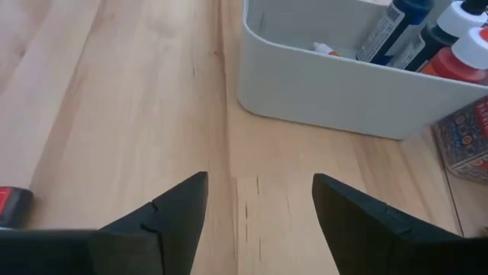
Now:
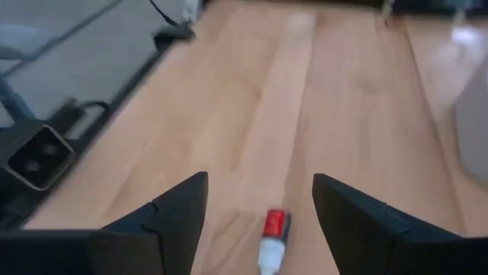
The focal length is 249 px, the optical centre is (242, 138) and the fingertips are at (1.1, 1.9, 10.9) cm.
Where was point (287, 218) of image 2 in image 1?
[20, 196]
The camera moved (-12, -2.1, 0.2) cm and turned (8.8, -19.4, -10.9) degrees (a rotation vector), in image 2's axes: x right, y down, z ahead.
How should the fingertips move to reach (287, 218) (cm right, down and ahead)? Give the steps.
In image 1: (20, 196)
Lens distortion: small
With the camera's turn undone = (20, 196) rotated by (-8.8, 19.4, 10.9) degrees = (127, 193)
Parallax in x = 127 − 287 = -160 px
Pixels from centre = 127 − 242 = -115 px
Depth = (focal length × move right − pixels from centre × move ahead) / parallax = (249 × (-12) − (-115) × 0.2) / (-160) = (-2988 − (-23)) / (-160) = -2965 / (-160) = 18.5 cm
Right of the camera = (x − centre x) × depth / focal length = (287 − 242) × 18.5 / 249 = 3.3 cm
Down from the camera = (y − centre y) × depth / focal length = (218 − 138) × 18.5 / 249 = 5.9 cm
Offset = (right, down, depth) − fingertips = (3.3, 5.9, 18.5) − (1.1, 1.9, 10.9) = (2.2, 4.0, 7.6) cm
Would closing now pinch that exact spot? no
